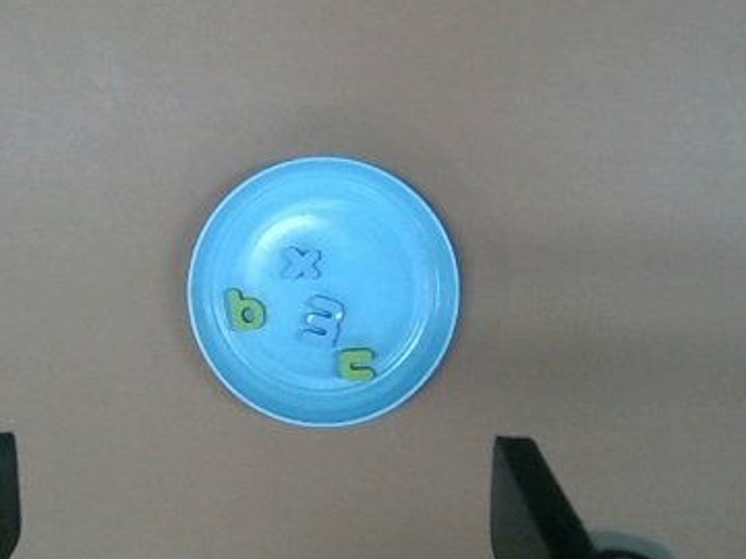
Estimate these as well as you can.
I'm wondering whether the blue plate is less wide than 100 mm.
No
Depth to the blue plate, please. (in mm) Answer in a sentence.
I'd say 611 mm.
